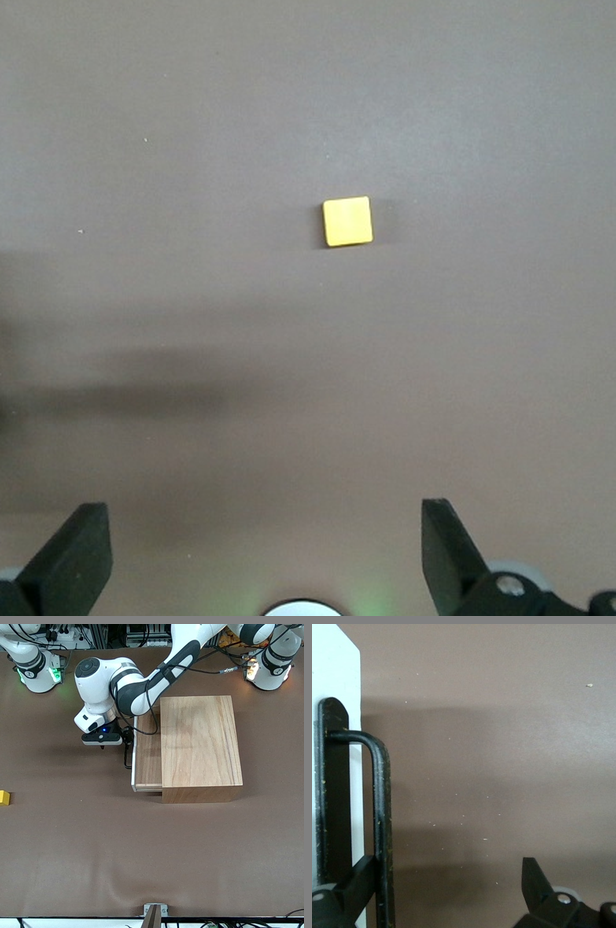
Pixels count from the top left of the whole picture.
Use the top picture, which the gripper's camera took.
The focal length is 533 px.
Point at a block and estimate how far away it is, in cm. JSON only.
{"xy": [348, 223], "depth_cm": 59.8}
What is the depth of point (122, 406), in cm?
68.8
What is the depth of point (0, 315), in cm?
66.9
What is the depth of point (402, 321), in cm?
65.9
